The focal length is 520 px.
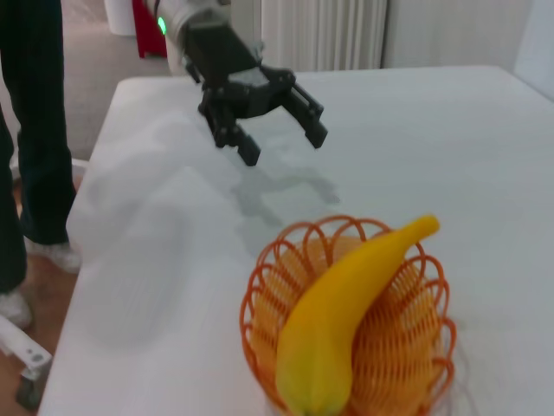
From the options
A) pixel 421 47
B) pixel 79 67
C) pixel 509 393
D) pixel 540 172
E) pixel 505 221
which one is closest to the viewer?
pixel 509 393

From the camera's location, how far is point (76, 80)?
2974 millimetres

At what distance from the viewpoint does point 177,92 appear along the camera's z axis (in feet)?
2.527

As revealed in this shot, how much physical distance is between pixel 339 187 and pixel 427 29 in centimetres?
111.6

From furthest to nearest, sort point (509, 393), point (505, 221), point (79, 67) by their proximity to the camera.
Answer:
1. point (79, 67)
2. point (505, 221)
3. point (509, 393)

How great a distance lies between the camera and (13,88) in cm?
124.6

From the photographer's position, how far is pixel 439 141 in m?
0.628

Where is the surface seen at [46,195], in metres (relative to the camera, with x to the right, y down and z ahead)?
(-0.639, -0.038, 1.431)

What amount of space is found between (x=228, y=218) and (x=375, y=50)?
1.480 metres

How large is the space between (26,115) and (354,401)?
123.5cm

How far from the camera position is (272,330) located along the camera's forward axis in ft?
1.106

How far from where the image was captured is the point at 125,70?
3097 millimetres

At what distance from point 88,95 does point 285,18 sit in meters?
1.474

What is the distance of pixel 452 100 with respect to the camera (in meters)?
0.735

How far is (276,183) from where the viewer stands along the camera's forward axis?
21.51 inches

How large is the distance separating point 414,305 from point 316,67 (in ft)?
5.101

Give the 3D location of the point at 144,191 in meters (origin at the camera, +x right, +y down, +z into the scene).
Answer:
(-0.140, -0.017, 0.530)

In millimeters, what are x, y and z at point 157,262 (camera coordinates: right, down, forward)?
(-103, 44, 435)

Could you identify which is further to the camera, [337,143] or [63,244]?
[63,244]

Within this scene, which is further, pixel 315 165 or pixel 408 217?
pixel 315 165

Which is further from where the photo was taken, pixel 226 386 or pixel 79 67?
pixel 79 67

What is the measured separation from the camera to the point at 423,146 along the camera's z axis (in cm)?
61.6

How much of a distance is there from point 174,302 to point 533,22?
2.269 feet
